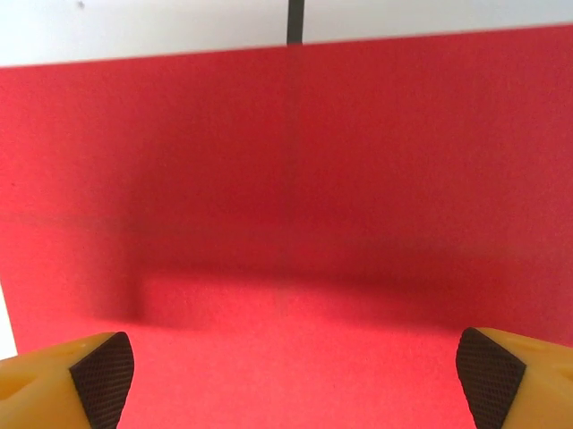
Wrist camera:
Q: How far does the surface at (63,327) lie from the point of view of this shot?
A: 110 millimetres from the camera.
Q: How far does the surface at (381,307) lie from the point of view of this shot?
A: 103 millimetres from the camera.
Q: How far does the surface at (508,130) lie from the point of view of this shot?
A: 90 millimetres from the camera.
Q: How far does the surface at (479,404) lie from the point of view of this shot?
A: 84 millimetres from the camera.
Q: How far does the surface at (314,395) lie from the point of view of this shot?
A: 110 millimetres from the camera.
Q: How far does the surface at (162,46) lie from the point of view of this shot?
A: 91 millimetres from the camera.
